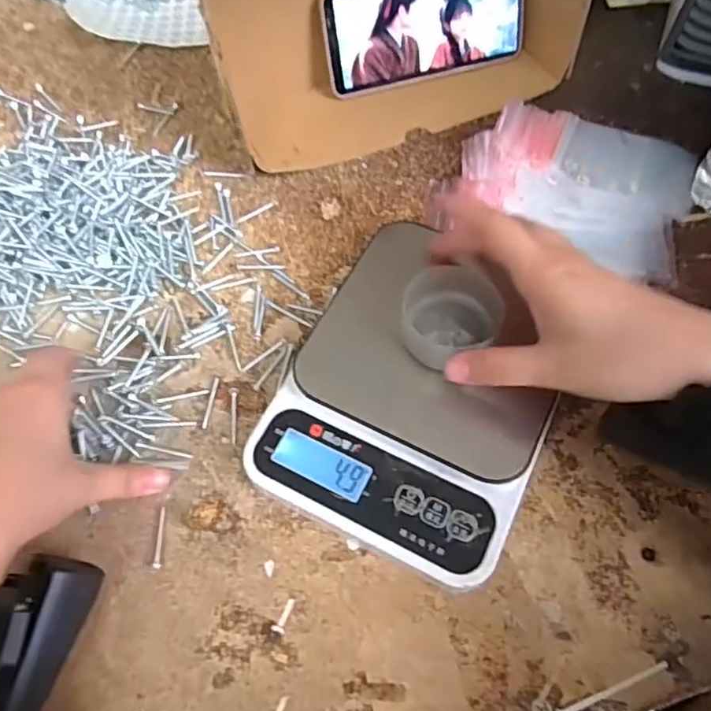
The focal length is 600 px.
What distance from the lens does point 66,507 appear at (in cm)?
28.2

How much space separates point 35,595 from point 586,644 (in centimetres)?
26.4

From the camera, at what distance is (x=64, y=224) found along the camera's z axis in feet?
1.330

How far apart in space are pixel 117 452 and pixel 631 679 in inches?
11.64

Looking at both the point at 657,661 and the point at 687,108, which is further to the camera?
the point at 687,108

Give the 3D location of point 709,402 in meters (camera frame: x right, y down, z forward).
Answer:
(0.151, 0.020, 0.259)

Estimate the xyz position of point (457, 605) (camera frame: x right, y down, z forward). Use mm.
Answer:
(52, 129, 313)

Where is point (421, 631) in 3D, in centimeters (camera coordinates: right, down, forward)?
(3.3, 13.9, 30.7)

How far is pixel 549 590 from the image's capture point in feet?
1.038

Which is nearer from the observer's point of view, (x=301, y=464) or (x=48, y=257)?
(x=301, y=464)

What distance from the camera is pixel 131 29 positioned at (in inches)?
21.00

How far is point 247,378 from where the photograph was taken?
14.77 inches

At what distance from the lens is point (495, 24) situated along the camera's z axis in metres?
0.487

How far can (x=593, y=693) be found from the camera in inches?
11.51

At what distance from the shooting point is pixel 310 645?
305 millimetres

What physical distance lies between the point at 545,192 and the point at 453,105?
11.5 centimetres

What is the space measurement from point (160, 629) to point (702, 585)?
280mm

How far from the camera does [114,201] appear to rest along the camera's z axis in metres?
0.419

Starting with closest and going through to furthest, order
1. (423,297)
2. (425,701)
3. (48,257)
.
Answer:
(425,701)
(423,297)
(48,257)

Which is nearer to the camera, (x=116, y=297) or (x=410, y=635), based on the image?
(x=410, y=635)

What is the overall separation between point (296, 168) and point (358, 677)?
0.344 metres

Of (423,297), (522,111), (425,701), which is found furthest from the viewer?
(522,111)

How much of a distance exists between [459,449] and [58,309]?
0.906 ft
